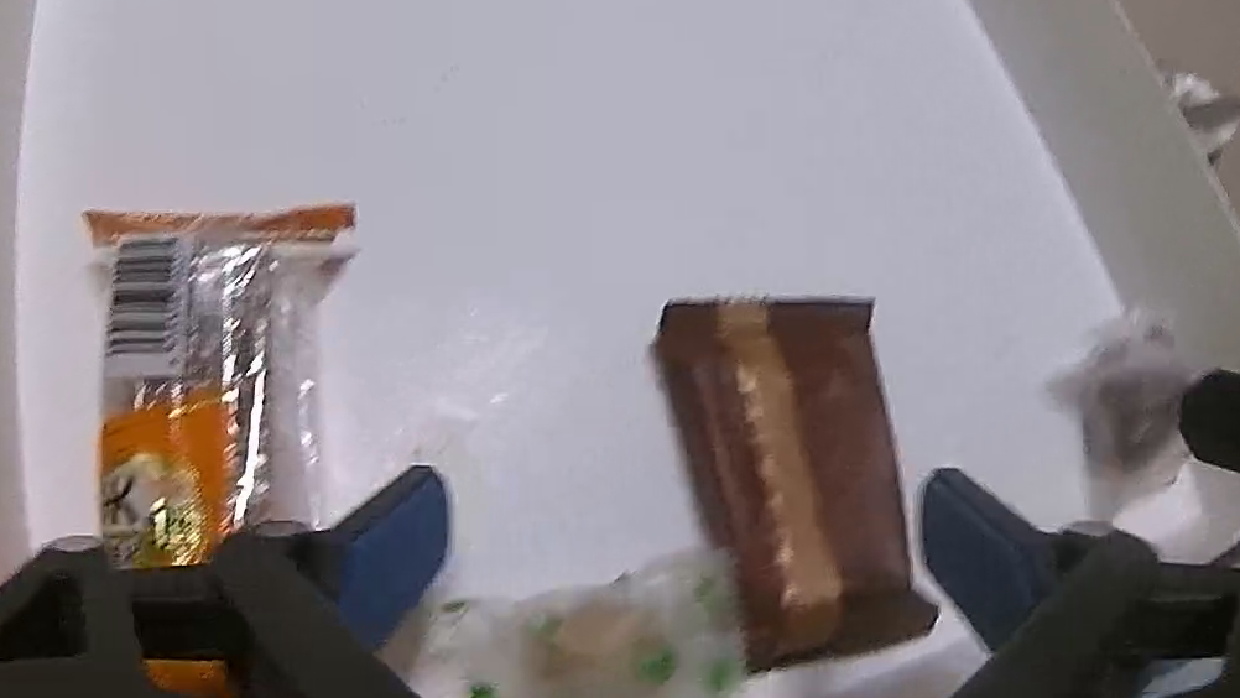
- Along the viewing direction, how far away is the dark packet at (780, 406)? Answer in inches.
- 8.2 in.
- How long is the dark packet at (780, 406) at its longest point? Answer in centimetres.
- 8.4 cm.
